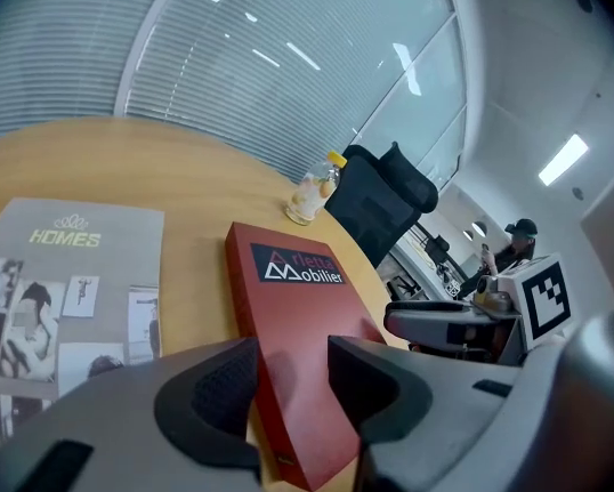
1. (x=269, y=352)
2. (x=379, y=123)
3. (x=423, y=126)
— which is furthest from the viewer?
(x=423, y=126)

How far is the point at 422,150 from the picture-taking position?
4.845 feet

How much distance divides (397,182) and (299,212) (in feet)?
1.60

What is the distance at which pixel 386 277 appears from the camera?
248.5cm

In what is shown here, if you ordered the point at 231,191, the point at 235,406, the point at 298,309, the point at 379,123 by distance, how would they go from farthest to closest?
the point at 379,123 > the point at 231,191 > the point at 298,309 > the point at 235,406

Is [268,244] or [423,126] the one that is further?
[423,126]

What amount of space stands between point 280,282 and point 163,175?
0.927 ft

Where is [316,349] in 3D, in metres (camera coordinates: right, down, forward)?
(0.009, 0.088, 0.133)

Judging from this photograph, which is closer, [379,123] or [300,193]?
[300,193]

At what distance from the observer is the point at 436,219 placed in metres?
4.08

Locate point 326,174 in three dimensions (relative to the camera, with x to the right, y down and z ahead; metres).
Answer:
(0.040, -0.141, 0.326)

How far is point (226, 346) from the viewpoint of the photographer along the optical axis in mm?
75

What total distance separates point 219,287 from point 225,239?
3.10 inches

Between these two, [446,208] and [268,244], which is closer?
[268,244]

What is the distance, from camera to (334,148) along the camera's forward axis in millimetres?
958

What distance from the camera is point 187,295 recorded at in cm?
13.6

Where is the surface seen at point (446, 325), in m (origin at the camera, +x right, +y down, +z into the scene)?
(0.127, 0.070, 0.124)

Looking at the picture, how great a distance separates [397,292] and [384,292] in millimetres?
485

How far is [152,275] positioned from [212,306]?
6.5 cm

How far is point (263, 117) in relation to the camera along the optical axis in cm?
62.0

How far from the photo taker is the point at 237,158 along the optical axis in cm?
49.9

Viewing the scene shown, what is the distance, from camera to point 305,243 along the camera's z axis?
0.832 feet

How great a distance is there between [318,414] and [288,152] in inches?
37.19
